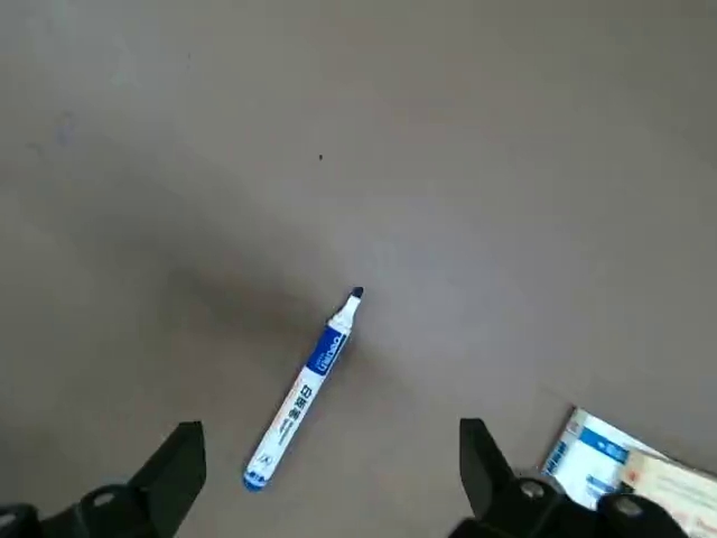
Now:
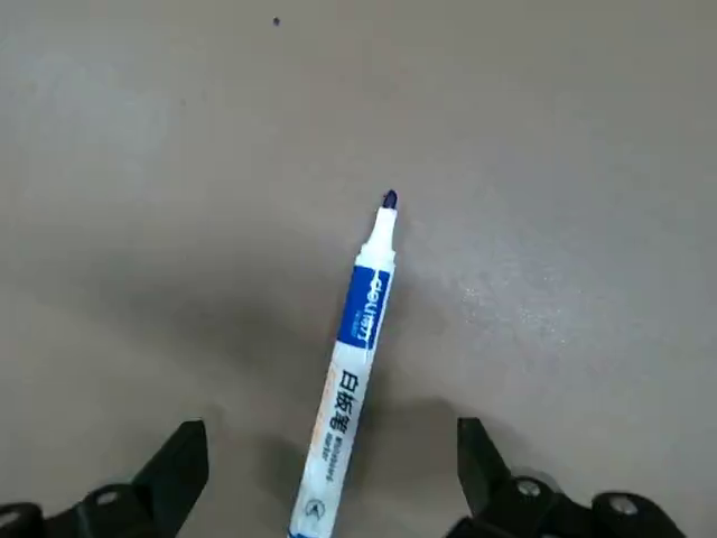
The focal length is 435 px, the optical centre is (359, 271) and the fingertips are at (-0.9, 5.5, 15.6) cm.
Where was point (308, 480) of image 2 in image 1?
[266, 442]
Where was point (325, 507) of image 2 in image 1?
[273, 459]
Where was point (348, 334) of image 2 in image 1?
[313, 365]
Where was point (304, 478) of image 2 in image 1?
[263, 440]
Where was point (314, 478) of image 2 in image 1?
[269, 442]
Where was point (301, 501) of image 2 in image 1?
[259, 454]
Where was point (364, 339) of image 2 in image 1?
[322, 370]
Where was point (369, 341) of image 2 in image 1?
[324, 371]
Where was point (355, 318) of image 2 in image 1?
[319, 357]
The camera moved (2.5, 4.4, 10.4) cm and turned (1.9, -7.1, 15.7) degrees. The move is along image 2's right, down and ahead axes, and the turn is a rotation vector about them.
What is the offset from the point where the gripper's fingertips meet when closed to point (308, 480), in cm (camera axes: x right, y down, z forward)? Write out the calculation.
Match in image 1: (266, 442)
Lens distortion: small
Corrected for the turn = (266, 442) rotated by (-1.9, 7.1, -15.7) degrees = (371, 468)
Shift in x = 371 - 308 = 63 px
Pixels from centre = 371 - 359 = 12 px
Depth = (focal length · move right - pixels from centre · move ahead) / shift = (435 · 2.5 - 12 · 10.4) / 63 = (1087.5 - 124.8) / 63 = 962.7 / 63 = 15.3 cm
Right of the camera = (x - centre x) · depth / focal length = (308 - 359) · 15.3 / 435 = -1.8 cm
Down from the camera = (y - centre y) · depth / focal length = (480 - 271) · 15.3 / 435 = 7.4 cm
From the fingertips = (right, down, depth) - fingertips = (-1.8, 7.4, 15.3) - (-0.9, 5.5, 15.6) = (-0.9, 1.9, -0.3) cm
Between the fingers? no
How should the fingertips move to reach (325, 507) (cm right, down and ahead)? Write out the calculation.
Match in image 1: (273, 459)
Lens distortion: small
Corrected for the turn = (273, 459) rotated by (-1.9, 7.1, -15.7) degrees = (382, 483)
Shift in x = 382 - 325 = 57 px
Pixels from centre = 382 - 359 = 23 px
Depth = (focal length · move right - pixels from centre · move ahead) / shift = (435 · 2.5 - 23 · 10.4) / 57 = (1087.5 - 239.2) / 57 = 848.3 / 57 = 14.9 cm
Right of the camera = (x - centre x) · depth / focal length = (325 - 359) · 14.9 / 435 = -1.2 cm
Down from the camera = (y - centre y) · depth / focal length = (507 - 271) · 14.9 / 435 = 8.1 cm
From the fingertips = (right, down, depth) - fingertips = (-1.2, 8.1, 14.9) - (-0.9, 5.5, 15.6) = (-0.3, 2.6, -0.7) cm
Between the fingers? no
